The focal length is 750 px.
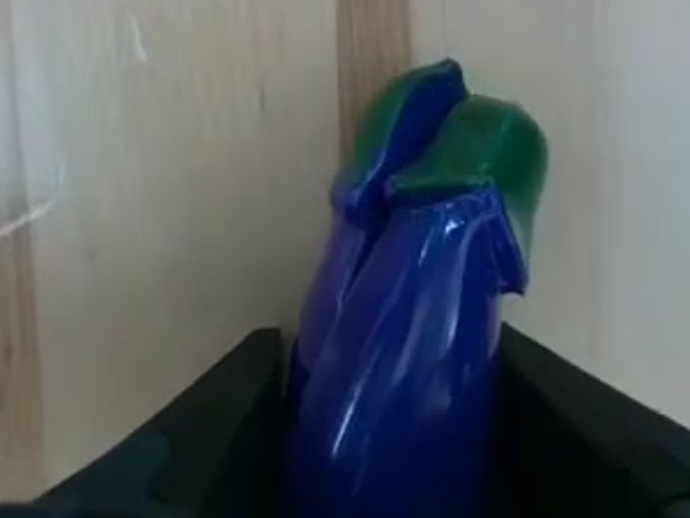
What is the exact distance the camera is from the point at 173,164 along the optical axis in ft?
0.35

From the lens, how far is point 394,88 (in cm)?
10.3

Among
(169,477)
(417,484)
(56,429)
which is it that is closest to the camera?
(169,477)

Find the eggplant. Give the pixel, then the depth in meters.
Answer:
(403, 360), 0.087 meters

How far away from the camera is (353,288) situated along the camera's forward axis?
91 millimetres

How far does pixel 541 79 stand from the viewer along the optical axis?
0.379ft

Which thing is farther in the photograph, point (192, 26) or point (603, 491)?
point (192, 26)

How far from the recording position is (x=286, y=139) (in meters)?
0.11

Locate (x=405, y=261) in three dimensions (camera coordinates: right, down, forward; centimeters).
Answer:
(0.7, 0.0, 8.8)

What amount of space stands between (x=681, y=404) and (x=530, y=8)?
7.2cm

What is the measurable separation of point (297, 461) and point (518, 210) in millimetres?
43

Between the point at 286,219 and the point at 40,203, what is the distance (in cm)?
3.5

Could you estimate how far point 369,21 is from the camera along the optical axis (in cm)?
10.8

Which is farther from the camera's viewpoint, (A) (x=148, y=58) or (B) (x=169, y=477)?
(A) (x=148, y=58)

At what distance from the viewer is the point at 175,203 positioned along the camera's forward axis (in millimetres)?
107

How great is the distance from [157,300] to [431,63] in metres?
0.05

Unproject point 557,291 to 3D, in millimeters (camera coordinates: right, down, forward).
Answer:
(34, 5, 123)

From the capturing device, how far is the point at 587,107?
11.8 centimetres
